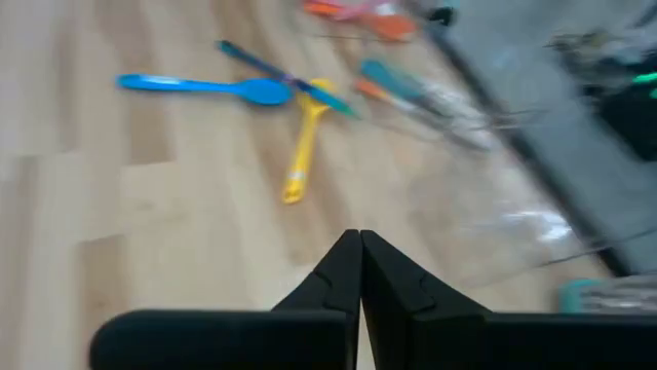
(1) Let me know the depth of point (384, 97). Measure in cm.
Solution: 51.3 centimetres, roughly.
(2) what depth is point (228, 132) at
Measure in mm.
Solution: Depth: 398 millimetres.
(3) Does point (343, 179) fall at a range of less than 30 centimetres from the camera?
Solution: no
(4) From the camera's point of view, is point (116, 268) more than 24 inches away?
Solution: no
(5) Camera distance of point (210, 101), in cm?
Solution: 41.6 centimetres, roughly.
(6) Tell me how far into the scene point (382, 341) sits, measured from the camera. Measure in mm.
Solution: About 77 millimetres from the camera.
